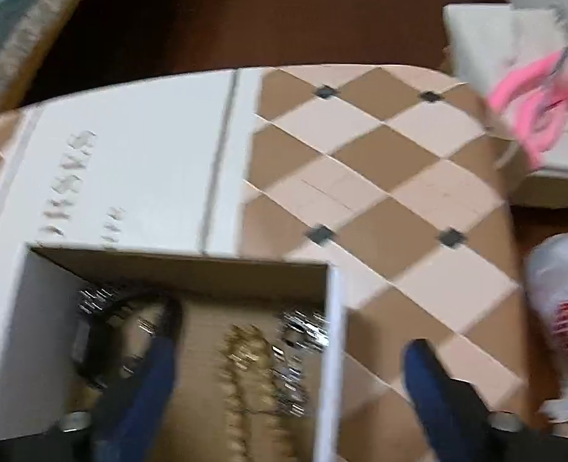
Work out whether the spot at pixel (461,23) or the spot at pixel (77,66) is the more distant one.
It's the spot at pixel (77,66).
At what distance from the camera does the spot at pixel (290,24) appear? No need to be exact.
It's about 39 inches away.
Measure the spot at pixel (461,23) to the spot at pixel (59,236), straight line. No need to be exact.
My estimate is 31 inches.
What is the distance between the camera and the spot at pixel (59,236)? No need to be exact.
Somewhere near 11 inches.
